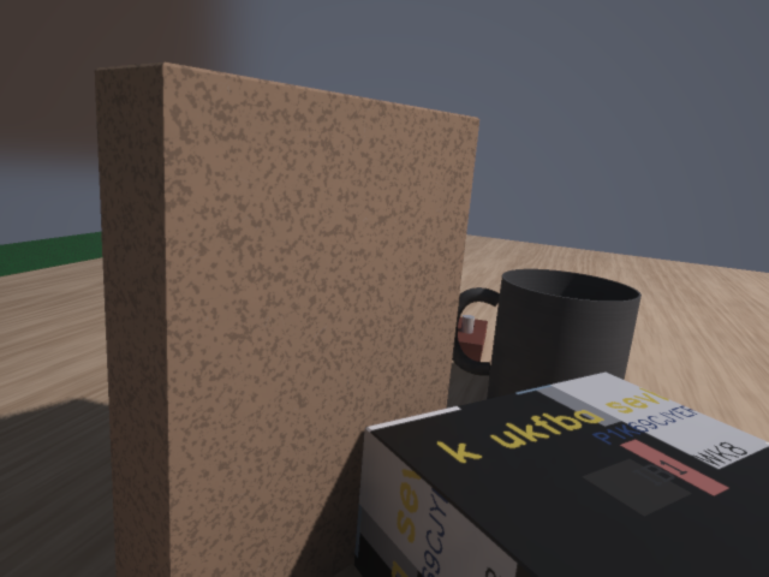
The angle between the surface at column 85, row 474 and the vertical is 90 deg.
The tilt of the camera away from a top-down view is 76 deg.
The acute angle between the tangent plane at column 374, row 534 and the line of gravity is 0 deg.
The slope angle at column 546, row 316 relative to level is 90 deg.
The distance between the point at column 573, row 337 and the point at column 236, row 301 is 231 millimetres.
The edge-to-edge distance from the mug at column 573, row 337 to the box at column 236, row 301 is 107 millimetres.
